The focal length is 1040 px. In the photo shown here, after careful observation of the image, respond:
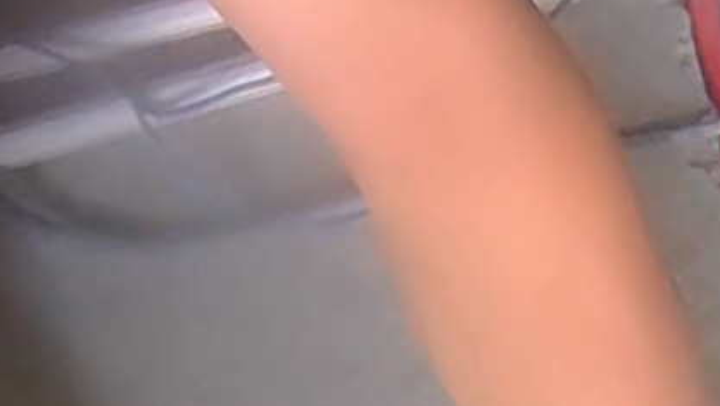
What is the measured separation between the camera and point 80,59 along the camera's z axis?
0.61 meters

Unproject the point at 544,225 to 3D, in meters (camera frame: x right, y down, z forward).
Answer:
(0.055, 0.007, 0.307)

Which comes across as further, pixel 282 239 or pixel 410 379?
pixel 282 239

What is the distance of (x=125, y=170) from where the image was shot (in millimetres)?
584

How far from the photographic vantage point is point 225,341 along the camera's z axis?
0.54 meters

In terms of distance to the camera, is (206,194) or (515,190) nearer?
(515,190)

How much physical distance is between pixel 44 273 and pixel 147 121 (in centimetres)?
9.2

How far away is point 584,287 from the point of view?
0.31 m

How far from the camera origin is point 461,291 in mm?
329

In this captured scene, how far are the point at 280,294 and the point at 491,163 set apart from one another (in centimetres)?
25.6

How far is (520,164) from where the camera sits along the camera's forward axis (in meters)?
0.30

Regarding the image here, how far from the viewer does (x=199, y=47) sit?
605 millimetres

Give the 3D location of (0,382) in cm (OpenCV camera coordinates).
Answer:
(-16.6, 8.3, 53.8)

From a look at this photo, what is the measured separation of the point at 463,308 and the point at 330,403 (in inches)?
7.48

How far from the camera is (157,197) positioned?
57.8 centimetres

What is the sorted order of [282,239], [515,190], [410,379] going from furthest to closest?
[282,239] → [410,379] → [515,190]

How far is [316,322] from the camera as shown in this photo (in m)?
0.53

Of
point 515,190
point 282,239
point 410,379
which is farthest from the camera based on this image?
point 282,239

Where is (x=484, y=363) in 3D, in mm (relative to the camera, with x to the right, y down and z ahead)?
(40, 51, 337)

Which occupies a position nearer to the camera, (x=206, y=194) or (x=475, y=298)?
(x=475, y=298)

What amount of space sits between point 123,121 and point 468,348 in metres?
0.31

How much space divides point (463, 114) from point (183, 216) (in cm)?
30.0
